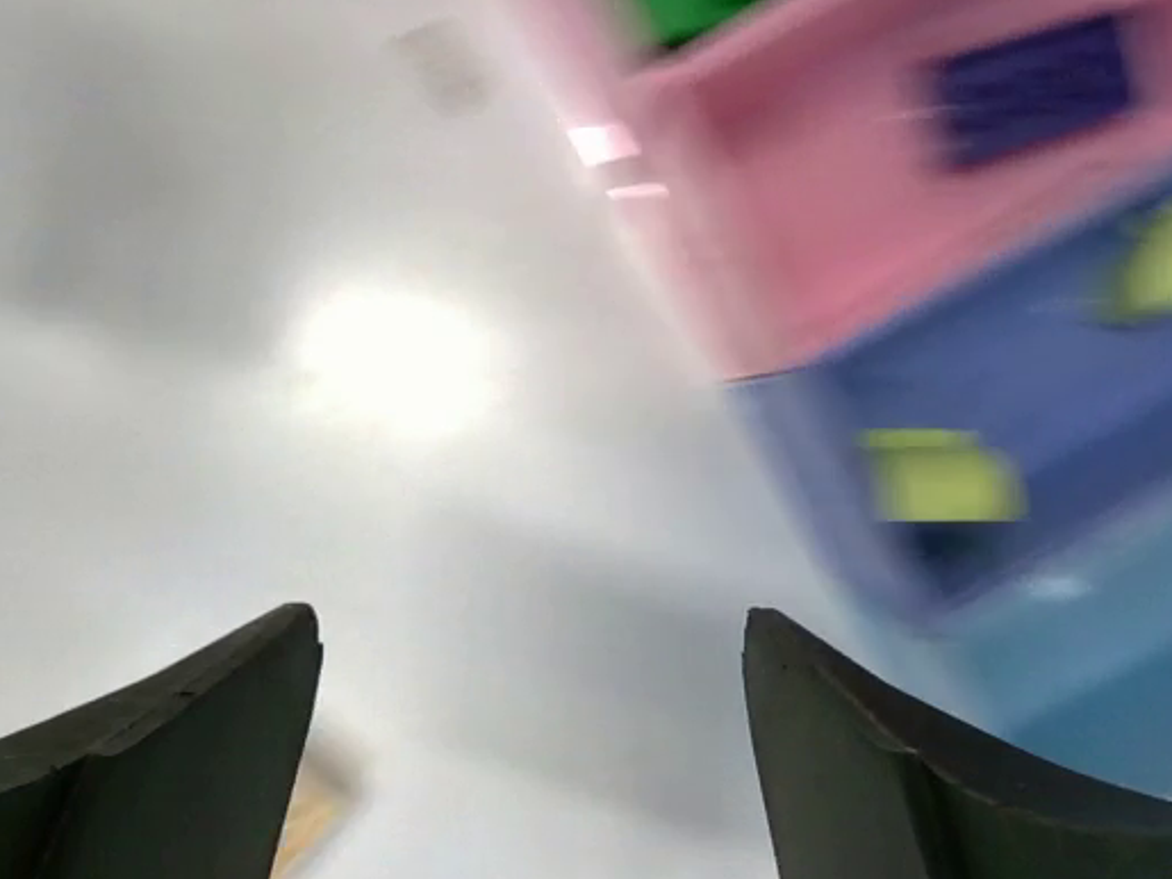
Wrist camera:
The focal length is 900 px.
- Please tell me the depth of the dark blue-purple brick at <1032, 87> as seen from the camera. (Unit: mm)
- From the lens, the dark blue-purple brick at <1032, 87> is about 268 mm away.
- Set the gripper width for the dark blue-purple brick at <1032, 87>: how wide is it in mm?
- The estimated width of the dark blue-purple brick at <1032, 87> is 34 mm.
- how long is the dark blue-purple brick at <1032, 87>
(Unit: mm)
- Lengthwise, the dark blue-purple brick at <1032, 87> comes in at around 60 mm.
- What's the depth of the violet-blue bin at <815, 429> in this frame in mm?
- The range from the camera to the violet-blue bin at <815, 429> is 253 mm.
